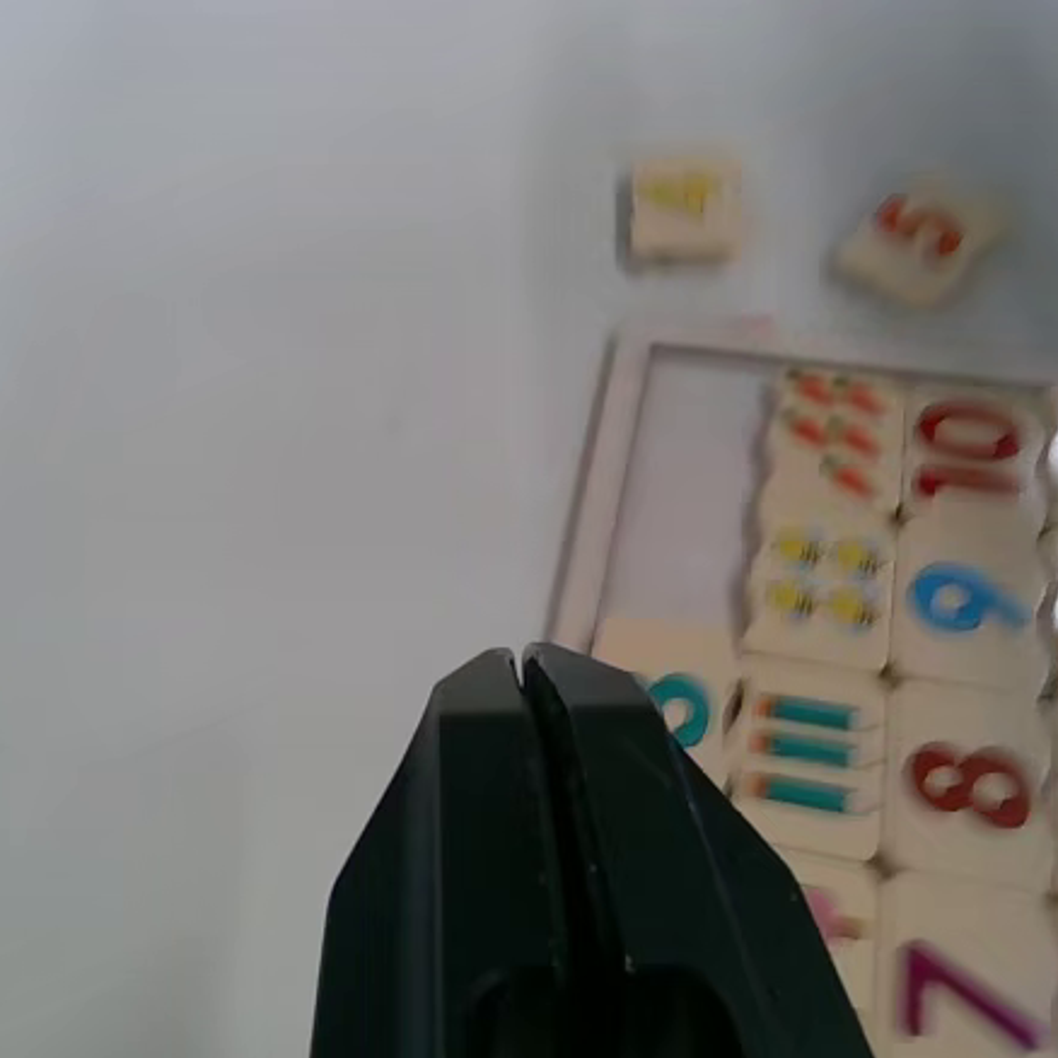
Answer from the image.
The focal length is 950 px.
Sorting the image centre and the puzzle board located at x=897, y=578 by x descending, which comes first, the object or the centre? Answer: The object.
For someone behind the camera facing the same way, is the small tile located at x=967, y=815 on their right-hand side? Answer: Yes.
